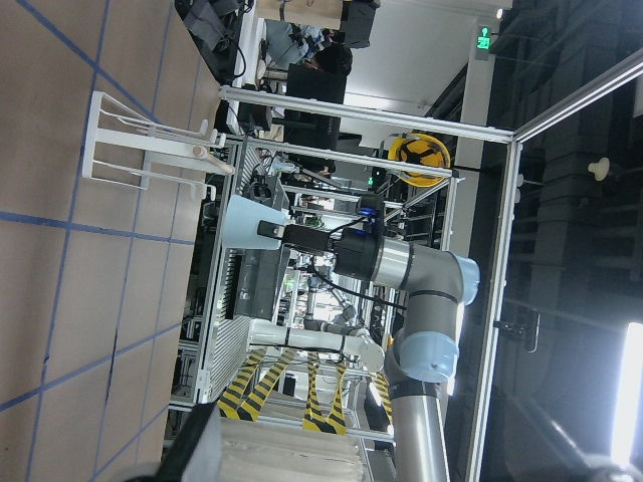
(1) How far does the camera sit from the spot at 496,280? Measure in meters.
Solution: Maybe 1.310 m.
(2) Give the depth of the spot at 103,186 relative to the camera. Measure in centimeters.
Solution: The camera is 71.6 cm from the spot at 103,186.
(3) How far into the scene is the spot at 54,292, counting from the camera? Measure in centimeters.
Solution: Roughly 63.5 cm.
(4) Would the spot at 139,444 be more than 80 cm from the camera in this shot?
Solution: yes
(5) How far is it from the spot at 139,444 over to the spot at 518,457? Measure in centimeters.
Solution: roughly 112.9 cm
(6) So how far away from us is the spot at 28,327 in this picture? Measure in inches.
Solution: Its depth is about 23.2 in.
